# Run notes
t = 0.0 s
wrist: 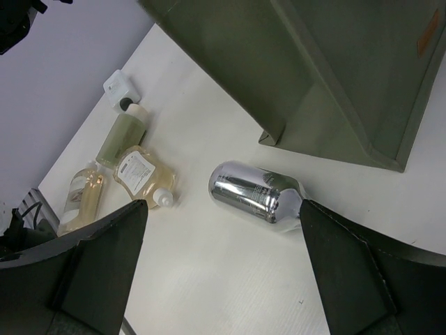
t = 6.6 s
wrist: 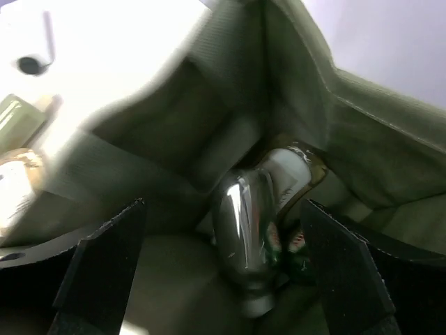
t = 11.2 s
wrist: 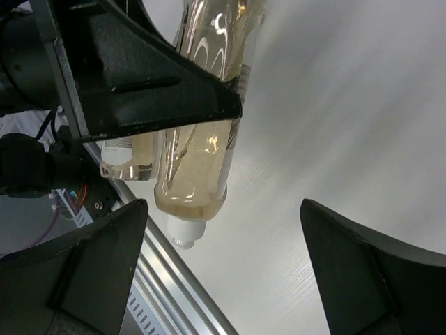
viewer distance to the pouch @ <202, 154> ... 16.2 cm
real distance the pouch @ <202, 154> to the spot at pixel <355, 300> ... 10.7 cm
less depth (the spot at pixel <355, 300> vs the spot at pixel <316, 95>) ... the spot at pixel <355, 300>
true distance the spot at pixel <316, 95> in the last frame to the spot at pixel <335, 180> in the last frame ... 9.8 cm
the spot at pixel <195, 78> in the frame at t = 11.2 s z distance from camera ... 13.9 cm
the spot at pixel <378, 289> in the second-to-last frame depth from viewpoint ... 7.5 cm
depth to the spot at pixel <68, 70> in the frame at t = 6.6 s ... 56.3 cm
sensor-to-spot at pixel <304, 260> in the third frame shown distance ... 31.4 cm
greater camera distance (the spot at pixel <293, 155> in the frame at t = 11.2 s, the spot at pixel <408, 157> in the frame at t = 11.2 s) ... the spot at pixel <293, 155> in the frame at t = 11.2 s
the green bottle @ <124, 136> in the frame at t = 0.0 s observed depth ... 60.9 cm
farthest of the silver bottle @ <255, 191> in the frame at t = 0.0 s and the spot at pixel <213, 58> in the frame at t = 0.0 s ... the silver bottle @ <255, 191> in the frame at t = 0.0 s
